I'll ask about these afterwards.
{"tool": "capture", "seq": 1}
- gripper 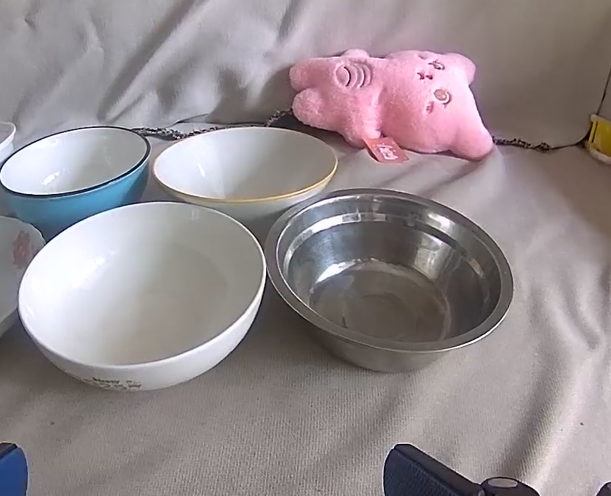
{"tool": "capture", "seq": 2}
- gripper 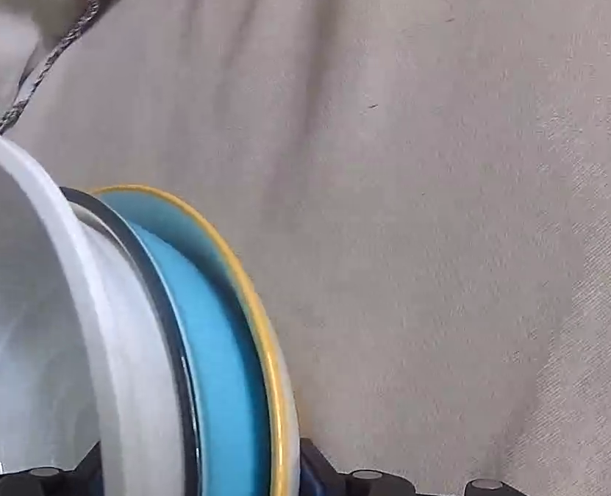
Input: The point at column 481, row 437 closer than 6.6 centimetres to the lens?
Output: No.
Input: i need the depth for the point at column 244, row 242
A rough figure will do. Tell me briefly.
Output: Approximately 21 centimetres.
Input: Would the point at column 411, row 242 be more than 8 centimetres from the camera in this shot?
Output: Yes.
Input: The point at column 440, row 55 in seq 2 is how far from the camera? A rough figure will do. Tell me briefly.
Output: About 18 centimetres from the camera.
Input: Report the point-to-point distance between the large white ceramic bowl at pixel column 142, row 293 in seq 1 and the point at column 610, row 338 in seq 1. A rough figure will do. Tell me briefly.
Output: They're about 38 centimetres apart.
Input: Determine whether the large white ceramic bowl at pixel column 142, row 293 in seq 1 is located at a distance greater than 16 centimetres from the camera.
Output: Yes.
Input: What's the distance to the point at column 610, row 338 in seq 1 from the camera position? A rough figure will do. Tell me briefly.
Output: Roughly 40 centimetres from the viewpoint.
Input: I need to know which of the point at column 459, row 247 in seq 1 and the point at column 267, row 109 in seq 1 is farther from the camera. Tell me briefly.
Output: The point at column 267, row 109 in seq 1 is the more distant one.
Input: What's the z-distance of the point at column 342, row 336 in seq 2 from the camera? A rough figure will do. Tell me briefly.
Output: The depth is 17 centimetres.
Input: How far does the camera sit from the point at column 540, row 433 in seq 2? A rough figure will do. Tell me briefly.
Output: 13 centimetres or so.
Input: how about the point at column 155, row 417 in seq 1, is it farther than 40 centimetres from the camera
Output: No.
